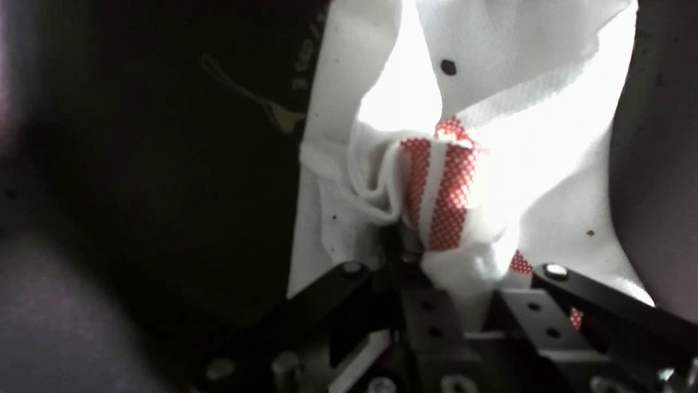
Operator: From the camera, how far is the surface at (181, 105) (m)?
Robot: The estimated depth of the surface at (181, 105) from the camera is 0.152m.
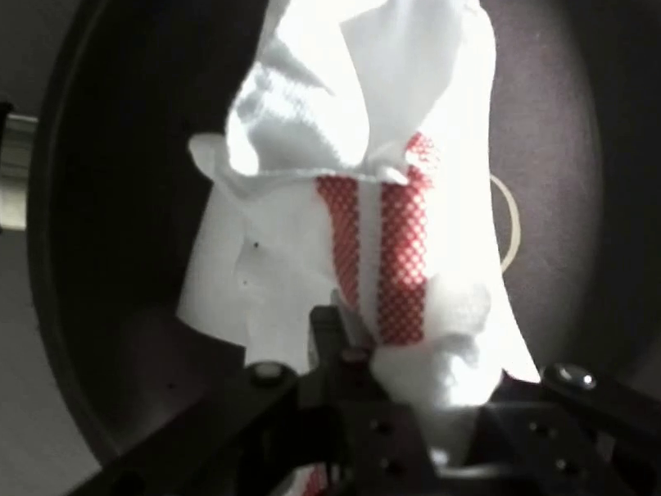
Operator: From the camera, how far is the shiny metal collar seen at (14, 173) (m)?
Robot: The estimated depth of the shiny metal collar seen at (14, 173) from the camera is 0.182m.
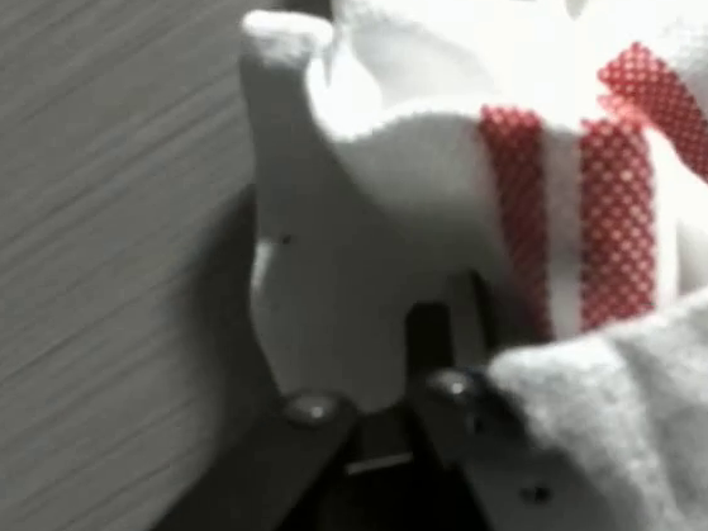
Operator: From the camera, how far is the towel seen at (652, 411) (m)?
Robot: The estimated depth of the towel seen at (652, 411) from the camera is 0.117m.
